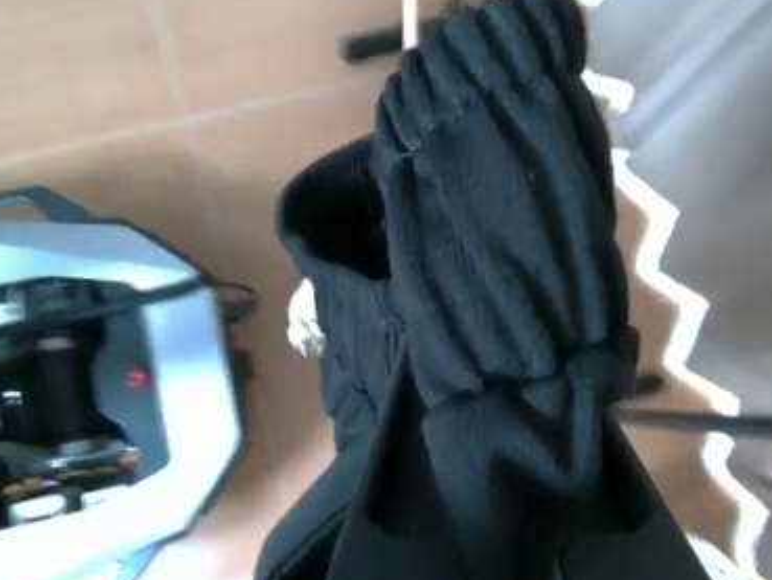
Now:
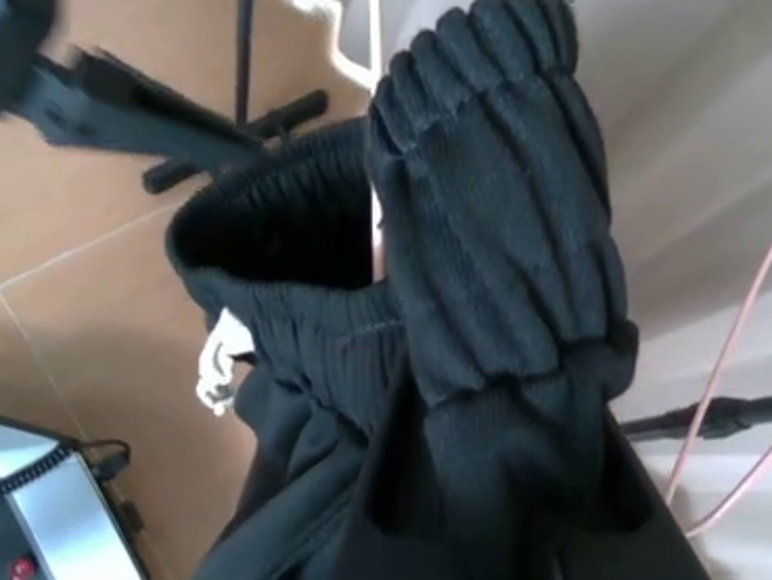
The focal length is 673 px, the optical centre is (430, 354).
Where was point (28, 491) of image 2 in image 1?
[160, 309]
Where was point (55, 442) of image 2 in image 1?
[195, 273]
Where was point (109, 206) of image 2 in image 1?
[301, 66]
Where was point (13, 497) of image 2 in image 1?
[146, 310]
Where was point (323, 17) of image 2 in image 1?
out of view
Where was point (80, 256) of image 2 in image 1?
[264, 107]
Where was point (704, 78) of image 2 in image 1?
out of view
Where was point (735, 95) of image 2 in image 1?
out of view
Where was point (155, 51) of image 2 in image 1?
out of view
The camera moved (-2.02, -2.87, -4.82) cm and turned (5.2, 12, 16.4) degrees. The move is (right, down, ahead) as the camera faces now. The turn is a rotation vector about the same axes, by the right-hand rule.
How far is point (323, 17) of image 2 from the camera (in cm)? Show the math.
Same point in image 1: out of view, so can't triangulate
Estimated depth ≈ 148.4 cm
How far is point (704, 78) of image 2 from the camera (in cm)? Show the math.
Same point in image 1: out of view, so can't triangulate
Estimated depth ≈ 76.8 cm
